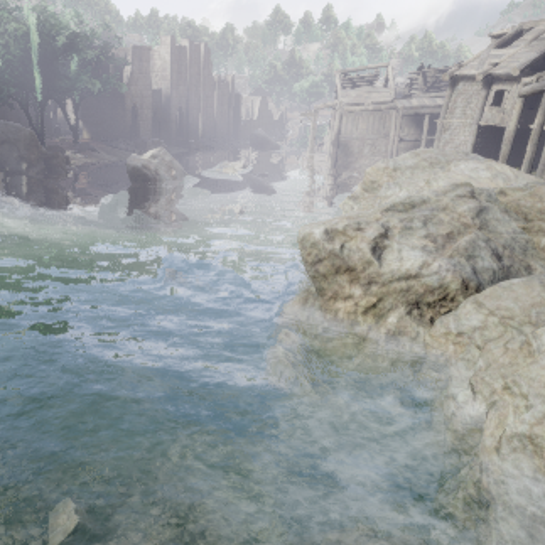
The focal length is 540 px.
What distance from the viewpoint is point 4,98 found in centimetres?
4380

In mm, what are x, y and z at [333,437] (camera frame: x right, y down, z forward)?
(1065, 3049, 9893)

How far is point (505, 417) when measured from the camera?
8212 mm

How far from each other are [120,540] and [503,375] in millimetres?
6297

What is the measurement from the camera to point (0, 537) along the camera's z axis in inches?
241

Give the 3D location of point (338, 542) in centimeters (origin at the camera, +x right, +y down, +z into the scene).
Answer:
(86, 364, 714)

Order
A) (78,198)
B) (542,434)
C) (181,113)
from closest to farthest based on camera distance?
(542,434), (78,198), (181,113)

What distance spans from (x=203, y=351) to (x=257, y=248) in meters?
12.7

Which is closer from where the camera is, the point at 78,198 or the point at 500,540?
the point at 500,540

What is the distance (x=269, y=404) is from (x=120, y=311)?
240 inches

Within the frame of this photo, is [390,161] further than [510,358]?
Yes

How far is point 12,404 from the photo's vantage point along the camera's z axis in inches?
372

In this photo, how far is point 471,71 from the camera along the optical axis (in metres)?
37.6

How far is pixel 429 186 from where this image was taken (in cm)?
2258

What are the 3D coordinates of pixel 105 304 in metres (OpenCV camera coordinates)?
(-5.16, 1.00, 15.98)

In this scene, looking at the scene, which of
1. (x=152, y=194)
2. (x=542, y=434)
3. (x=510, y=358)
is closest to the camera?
(x=542, y=434)

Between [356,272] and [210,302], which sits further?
[210,302]

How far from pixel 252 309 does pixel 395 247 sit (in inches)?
230

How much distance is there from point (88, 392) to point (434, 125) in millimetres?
49354

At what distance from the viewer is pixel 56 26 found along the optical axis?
44326 millimetres

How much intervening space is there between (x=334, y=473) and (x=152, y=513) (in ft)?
12.3

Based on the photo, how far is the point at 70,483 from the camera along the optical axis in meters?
7.37

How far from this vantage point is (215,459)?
29.8 ft
